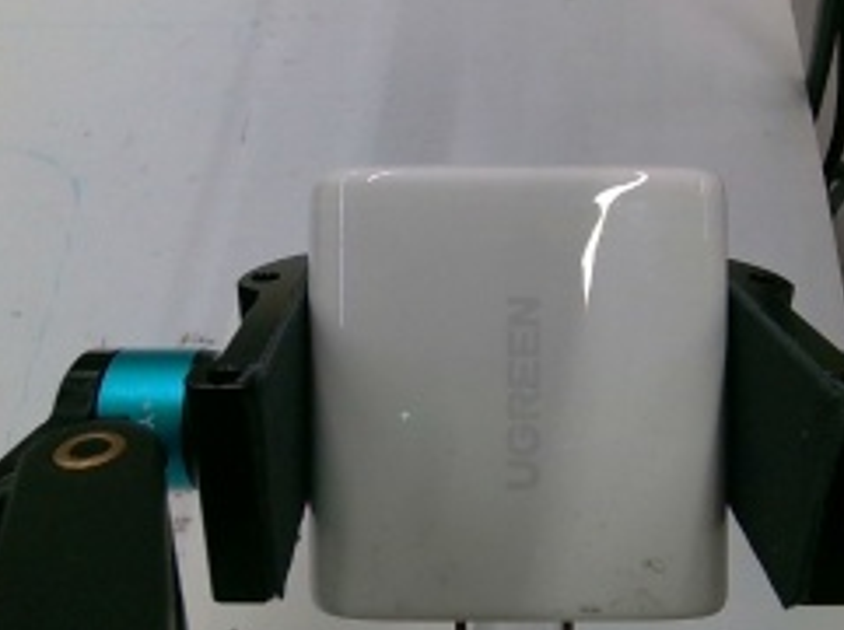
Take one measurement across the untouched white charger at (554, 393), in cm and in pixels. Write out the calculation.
Real size ≈ 4.5 cm
Opposite edges: (316, 393), (719, 393)
Apparent size = 719 - 316 = 403 px
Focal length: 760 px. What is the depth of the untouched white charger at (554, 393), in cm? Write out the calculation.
Depth = focal length × real size / apparent size = 760 × 4.5 / 403 = 8.5 cm
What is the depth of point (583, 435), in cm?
8.2
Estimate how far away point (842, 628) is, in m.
0.233
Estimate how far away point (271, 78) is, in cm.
33.2
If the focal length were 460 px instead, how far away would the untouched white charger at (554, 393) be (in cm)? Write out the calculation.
Depth = focal length × real size / apparent size = 460 × 4.5 / 403 = 5.1 cm
